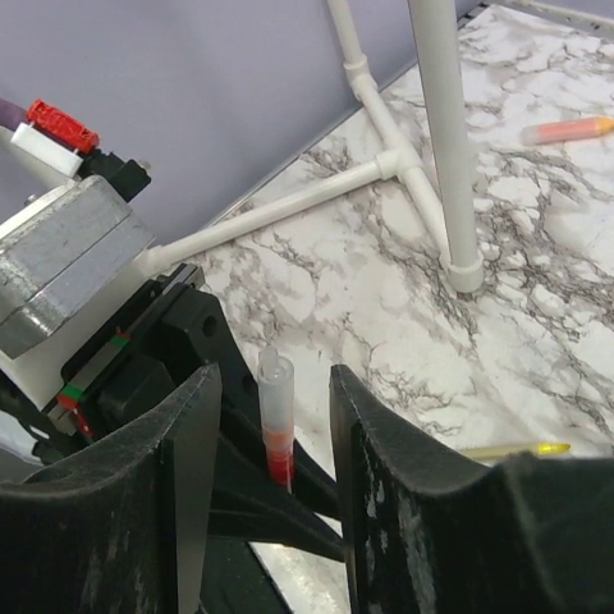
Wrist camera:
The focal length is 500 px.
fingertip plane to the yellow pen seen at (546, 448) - 3.9 in
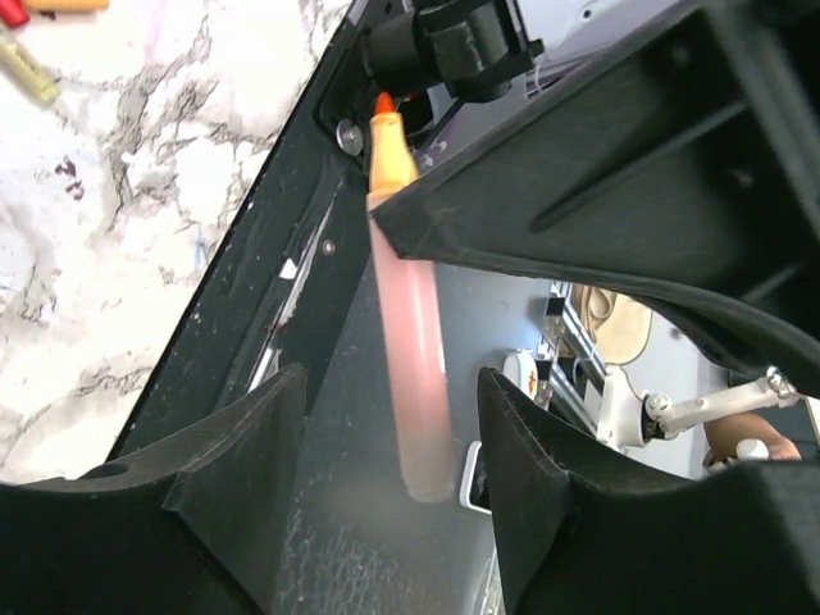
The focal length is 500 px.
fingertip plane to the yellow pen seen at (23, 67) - 6.4 in
